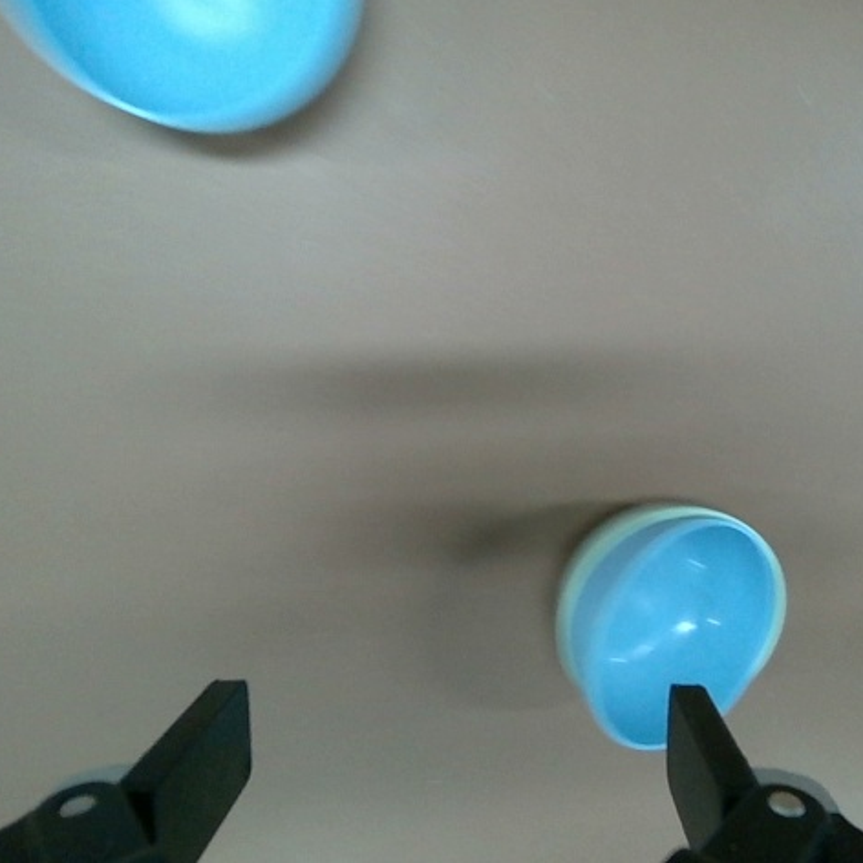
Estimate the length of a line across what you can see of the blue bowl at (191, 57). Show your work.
True size ≈ 12.3 cm
Edge pixels: (44, 59), (344, 59)
Size in pixels = 344 − 44 = 300 px
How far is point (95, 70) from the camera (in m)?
0.31
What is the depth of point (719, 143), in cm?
39.7
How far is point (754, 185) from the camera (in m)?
0.41
